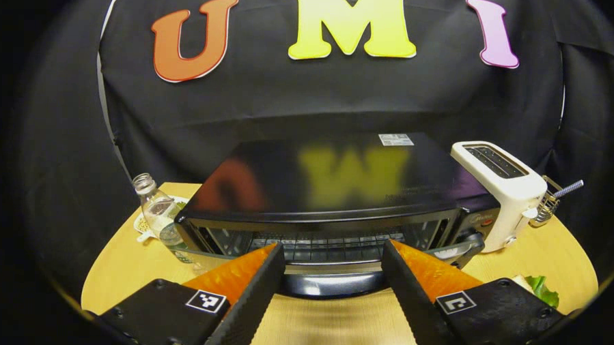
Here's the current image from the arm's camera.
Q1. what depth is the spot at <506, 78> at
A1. 37.9 cm

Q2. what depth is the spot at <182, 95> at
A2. 52.6 cm

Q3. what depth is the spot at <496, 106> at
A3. 43.4 cm

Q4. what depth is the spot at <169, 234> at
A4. 24.6 cm

